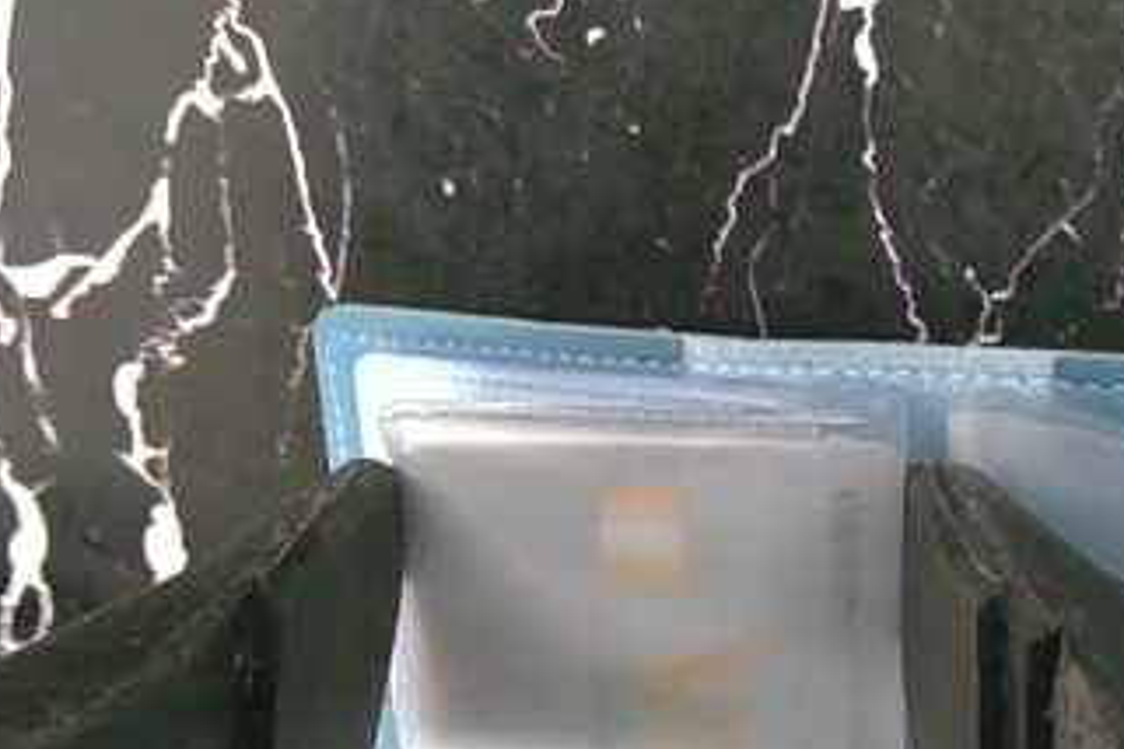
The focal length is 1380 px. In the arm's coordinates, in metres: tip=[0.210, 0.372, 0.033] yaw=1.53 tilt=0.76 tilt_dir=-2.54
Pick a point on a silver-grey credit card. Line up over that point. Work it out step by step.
Silver-grey credit card: pixel (653, 729)
Where the gripper would land: (656, 486)
Error right in the image ~ 0.003 m
Error up in the image ~ -0.025 m
Image right, in the arm's axes = (cos(yaw), sin(yaw)) = (cos(1.53), sin(1.53)) = (0.041, 0.999)
Image up, in the arm's axes = (-sin(yaw), cos(yaw)) = (-0.999, 0.041)
Move = error right * image right + error up * image up = 0.003 * (0.041, 0.999) + (-0.025) * (-0.999, 0.041) = (0.025, 0.002) m
Target = tip + move = (0.210, 0.372) + (0.025, 0.002) = (0.235, 0.374) m
Length of the move = sqrt(0.025**2 + 0.002**2) = 0.025 m
Lined up to begin with (within 0.02 m)? 0.025 >= 0.02, so no
